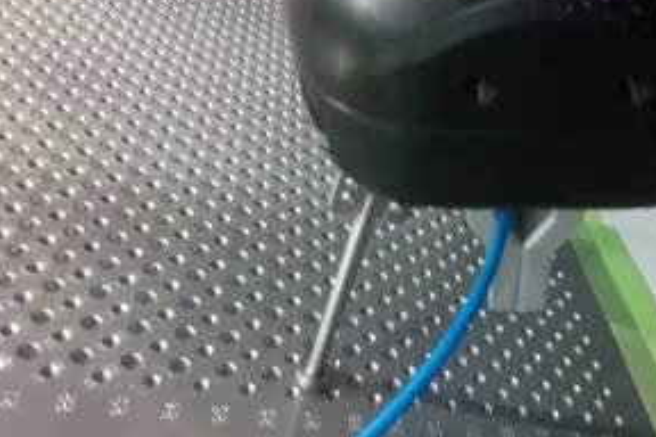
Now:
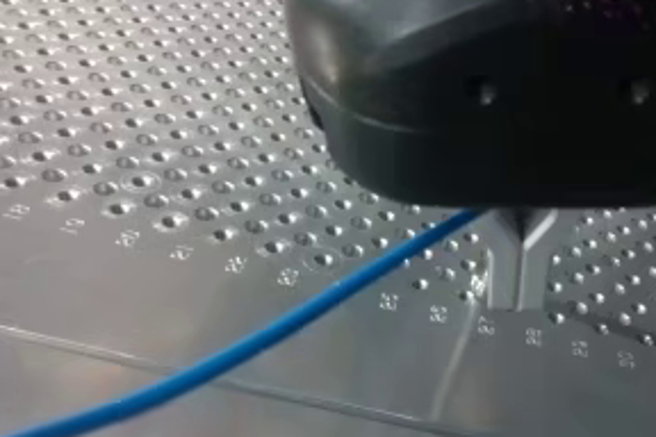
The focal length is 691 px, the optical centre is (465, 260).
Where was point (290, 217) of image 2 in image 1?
[112, 338]
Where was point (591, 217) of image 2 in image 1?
[401, 287]
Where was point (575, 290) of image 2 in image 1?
[390, 366]
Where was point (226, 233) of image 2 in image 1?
[49, 368]
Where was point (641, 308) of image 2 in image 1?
[446, 374]
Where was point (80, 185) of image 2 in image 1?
out of view
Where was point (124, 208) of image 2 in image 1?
out of view
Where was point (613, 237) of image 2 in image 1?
[421, 305]
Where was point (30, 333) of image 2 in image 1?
out of view
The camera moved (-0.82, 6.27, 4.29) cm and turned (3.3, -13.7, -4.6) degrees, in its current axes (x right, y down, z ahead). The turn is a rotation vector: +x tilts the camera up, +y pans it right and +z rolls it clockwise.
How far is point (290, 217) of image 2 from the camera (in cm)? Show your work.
Match in image 1: (112, 338)
Lens distortion: small
Corrected for the turn = (112, 338) rotated by (-3.3, 13.7, 4.6) degrees = (293, 350)
Parallax in y = 350 − 217 = 133 px
Pixels from centre = 350 − 260 = 90 px
Depth = (focal length × move down − pixels from centre × move ahead) / parallax = (691 × 6.27 − 90 × 4.29) / 133 = (4332.57 − 386.1) / 133 = 3946.47 / 133 = 29.7 cm
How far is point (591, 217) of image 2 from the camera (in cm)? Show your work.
Match in image 1: (401, 287)
Lens distortion: small
Corrected for the turn = (401, 287) rotated by (-3.3, 13.7, 4.6) degrees = (563, 329)
Parallax in y = 329 − 217 = 112 px
Pixels from centre = 329 − 260 = 69 px
Depth = (focal length × move down − pixels from centre × move ahead) / parallax = (691 × 6.27 − 69 × 4.29) / 112 = (4332.57 − 296.01) / 112 = 4036.56 / 112 = 36.0 cm
